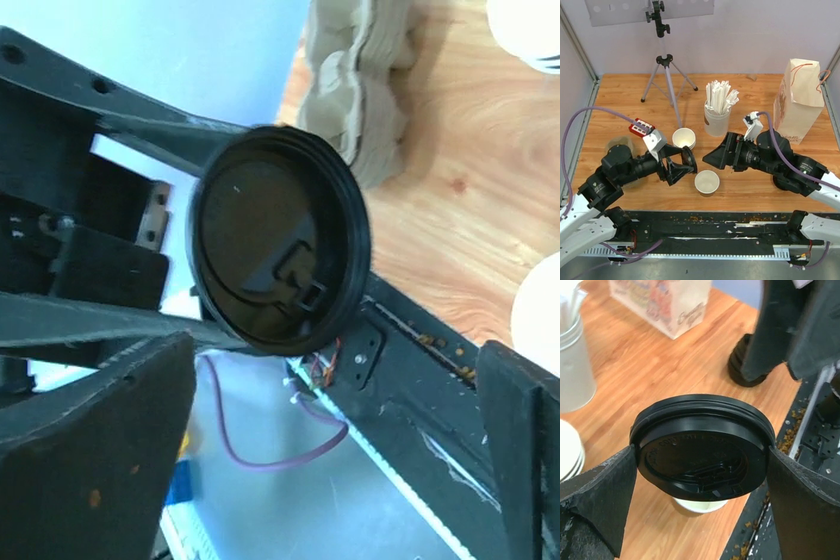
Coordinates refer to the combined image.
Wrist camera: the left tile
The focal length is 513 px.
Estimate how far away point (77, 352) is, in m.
0.215
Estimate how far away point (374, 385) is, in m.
0.521
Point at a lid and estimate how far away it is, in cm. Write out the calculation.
Location: (280, 238)
Edge pixels: (281, 126), (281, 355)
Apparent size = 355 − 126 = 229 px
True size ≈ 8.9 cm
Depth = focal length × true size / apparent size = 513 × 8.9 / 229 = 19.9 cm
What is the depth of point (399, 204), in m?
0.515
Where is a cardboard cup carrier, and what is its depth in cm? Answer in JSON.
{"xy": [361, 83], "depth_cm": 44.7}
